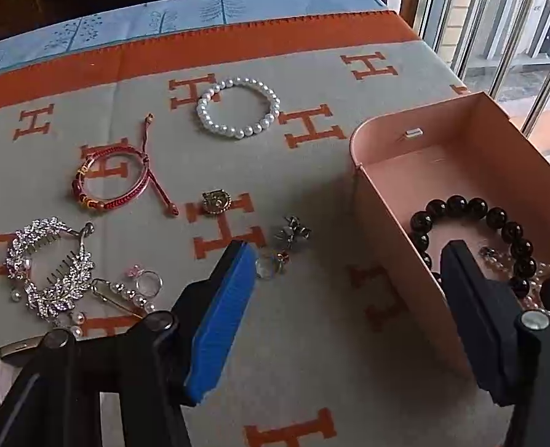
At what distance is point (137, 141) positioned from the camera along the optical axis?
29.5 cm

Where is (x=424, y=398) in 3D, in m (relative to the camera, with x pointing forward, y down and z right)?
(0.183, 0.101, 0.075)

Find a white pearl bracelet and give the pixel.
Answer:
(238,107)

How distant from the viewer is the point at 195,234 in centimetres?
24.7

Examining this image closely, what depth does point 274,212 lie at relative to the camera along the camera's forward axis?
0.25 m

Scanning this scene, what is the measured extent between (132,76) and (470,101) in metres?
0.32

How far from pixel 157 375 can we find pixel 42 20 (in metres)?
1.31

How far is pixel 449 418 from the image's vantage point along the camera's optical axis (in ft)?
0.57

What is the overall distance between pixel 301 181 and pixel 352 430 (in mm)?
169

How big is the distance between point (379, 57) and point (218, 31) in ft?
0.61

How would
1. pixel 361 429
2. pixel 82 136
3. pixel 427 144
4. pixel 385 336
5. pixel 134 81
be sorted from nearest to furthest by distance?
pixel 361 429, pixel 385 336, pixel 427 144, pixel 82 136, pixel 134 81

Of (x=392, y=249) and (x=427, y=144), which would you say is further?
(x=427, y=144)

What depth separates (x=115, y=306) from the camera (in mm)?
220

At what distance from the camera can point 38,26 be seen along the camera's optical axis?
3.058 ft

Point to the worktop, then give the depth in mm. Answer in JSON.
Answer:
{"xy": [334, 359], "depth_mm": 200}

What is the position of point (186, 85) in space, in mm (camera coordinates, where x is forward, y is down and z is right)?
(334, -125, -88)

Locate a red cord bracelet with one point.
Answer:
(113, 181)

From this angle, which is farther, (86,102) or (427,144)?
(86,102)

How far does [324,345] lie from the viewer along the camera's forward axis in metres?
0.20

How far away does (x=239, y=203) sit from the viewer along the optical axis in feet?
0.85
